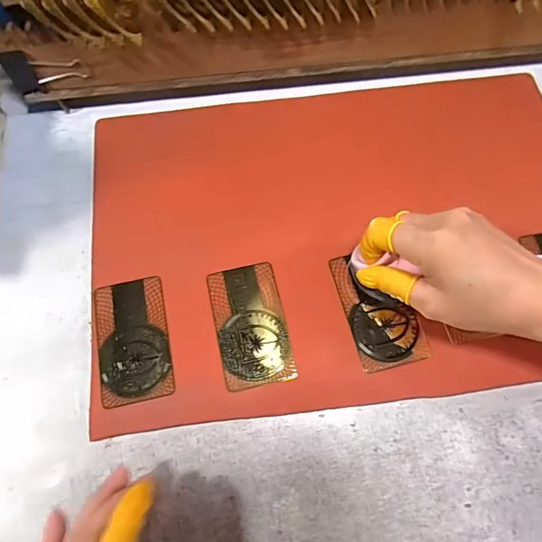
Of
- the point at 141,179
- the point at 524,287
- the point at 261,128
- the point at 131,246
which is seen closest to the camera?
the point at 524,287

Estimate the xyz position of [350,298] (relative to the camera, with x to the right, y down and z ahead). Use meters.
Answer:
(0.057, 0.020, 0.304)

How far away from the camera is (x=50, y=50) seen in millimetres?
329

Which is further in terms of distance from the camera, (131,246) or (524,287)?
(131,246)

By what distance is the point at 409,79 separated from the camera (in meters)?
0.398

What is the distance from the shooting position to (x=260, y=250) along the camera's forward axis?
321mm

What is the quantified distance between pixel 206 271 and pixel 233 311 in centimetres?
3.7

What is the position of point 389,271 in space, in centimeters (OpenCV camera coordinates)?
(7.8, 0.0, 27.9)

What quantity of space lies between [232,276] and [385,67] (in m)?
0.238

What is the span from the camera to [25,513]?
0.265m

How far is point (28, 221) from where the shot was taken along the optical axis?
0.340 m

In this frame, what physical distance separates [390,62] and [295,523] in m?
0.369

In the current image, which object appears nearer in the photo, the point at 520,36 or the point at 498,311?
the point at 498,311

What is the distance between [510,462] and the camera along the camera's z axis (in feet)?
0.892

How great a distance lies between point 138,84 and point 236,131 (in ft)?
0.317

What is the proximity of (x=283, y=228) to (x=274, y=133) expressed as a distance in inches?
5.19

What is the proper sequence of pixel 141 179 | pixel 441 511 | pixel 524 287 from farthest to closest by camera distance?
1. pixel 141 179
2. pixel 441 511
3. pixel 524 287

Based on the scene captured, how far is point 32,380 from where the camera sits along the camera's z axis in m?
0.293

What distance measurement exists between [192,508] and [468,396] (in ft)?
0.637

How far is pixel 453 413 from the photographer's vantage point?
11.17 inches

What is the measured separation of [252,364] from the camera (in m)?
0.289

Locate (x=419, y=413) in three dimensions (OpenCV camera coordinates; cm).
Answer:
(9.9, 9.5, 28.4)

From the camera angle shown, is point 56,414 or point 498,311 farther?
point 56,414
